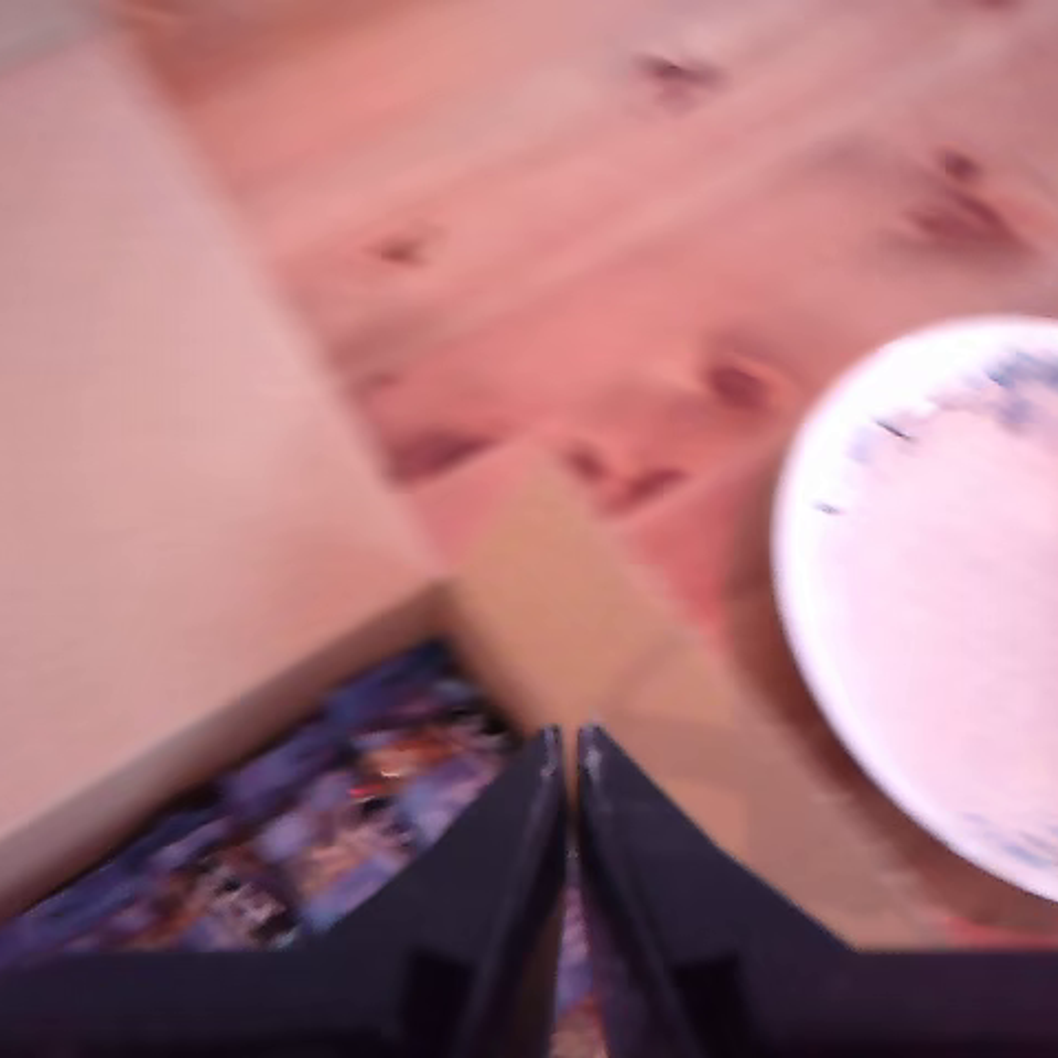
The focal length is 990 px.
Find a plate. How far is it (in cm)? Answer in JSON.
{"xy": [946, 479], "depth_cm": 35.9}
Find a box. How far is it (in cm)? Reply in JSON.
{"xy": [117, 534], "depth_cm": 22.2}
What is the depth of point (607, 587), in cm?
22.1
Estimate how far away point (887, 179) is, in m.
0.42
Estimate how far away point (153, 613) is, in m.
0.23
